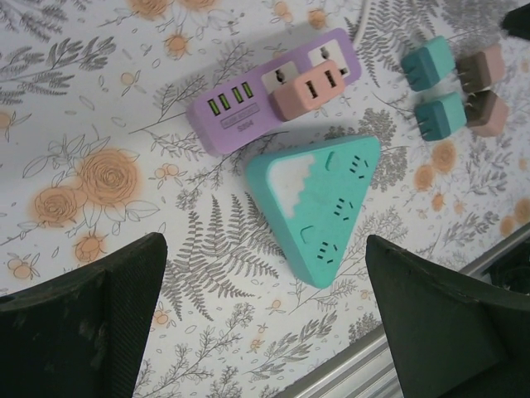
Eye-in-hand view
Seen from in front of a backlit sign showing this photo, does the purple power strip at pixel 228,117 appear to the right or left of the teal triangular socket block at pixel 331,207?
left
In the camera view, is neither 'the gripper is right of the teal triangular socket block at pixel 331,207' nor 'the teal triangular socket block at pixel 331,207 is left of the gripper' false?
no
